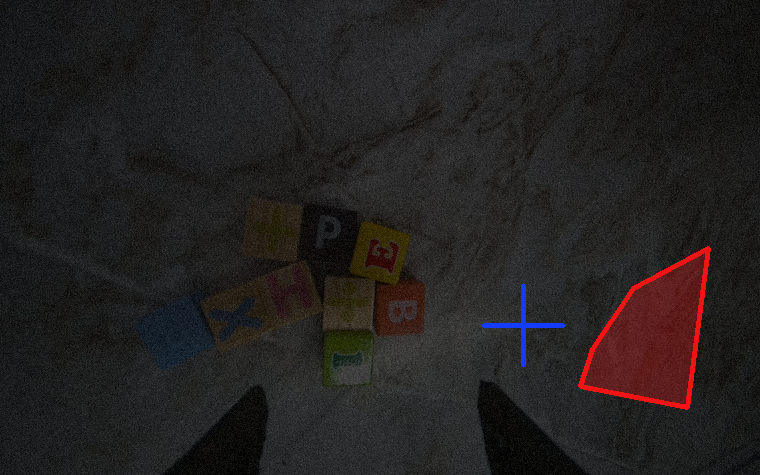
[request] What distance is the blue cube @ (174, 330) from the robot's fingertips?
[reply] 11.3 centimeters
